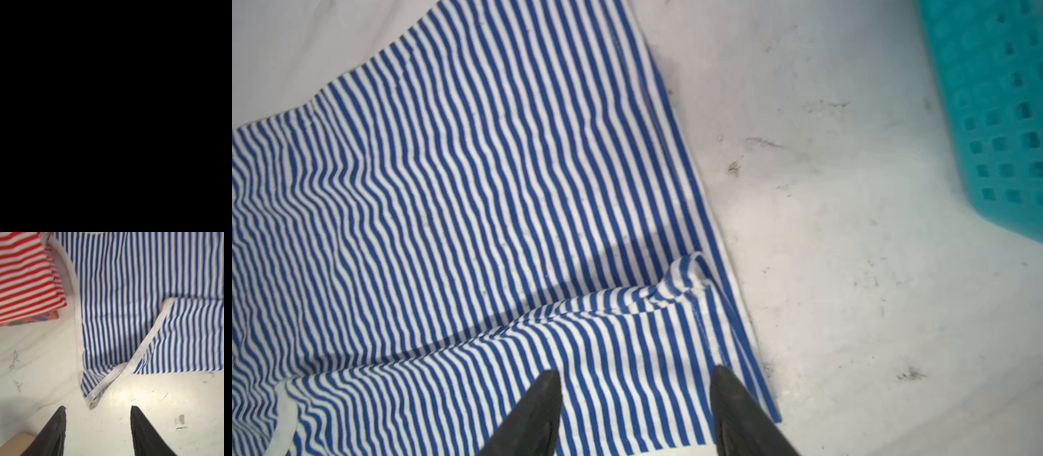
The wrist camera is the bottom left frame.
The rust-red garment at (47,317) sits 0.19 m from the gripper's fingertips.
